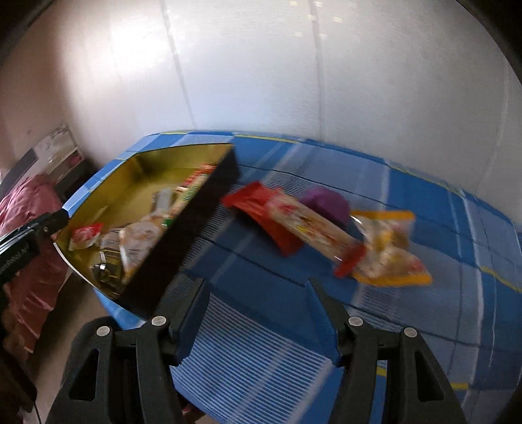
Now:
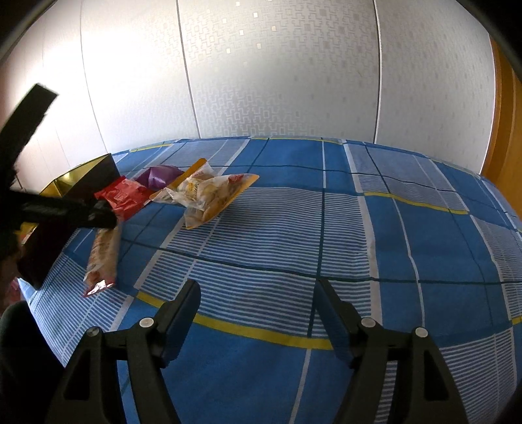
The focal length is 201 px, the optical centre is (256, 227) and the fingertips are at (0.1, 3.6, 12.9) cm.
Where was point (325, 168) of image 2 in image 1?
[457, 230]
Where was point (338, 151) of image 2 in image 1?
[461, 208]
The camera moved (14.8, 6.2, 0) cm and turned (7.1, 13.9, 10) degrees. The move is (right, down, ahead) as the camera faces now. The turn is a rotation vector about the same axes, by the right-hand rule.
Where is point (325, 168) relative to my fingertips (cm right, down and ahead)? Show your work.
Match in image 1: (457, 230)
Lens distortion: too large to triangulate
Estimated depth ≈ 24.1 cm
Right of the camera ≈ 8.9 cm
Down from the camera ≈ -7.7 cm
Offset = (right, down, depth) - fingertips = (8.9, -7.7, 24.1) - (0.1, 3.6, 12.9) = (8.8, -11.3, 11.2) cm
Between the fingers? no
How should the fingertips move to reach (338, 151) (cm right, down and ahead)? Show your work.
Match in image 1: (461, 208)
Lens distortion: too large to triangulate
Estimated depth ≈ 27.8 cm
Right of the camera ≈ 12.7 cm
Down from the camera ≈ -11.9 cm
Offset = (right, down, depth) - fingertips = (12.7, -11.9, 27.8) - (0.1, 3.6, 12.9) = (12.6, -15.5, 14.9) cm
Between the fingers? no
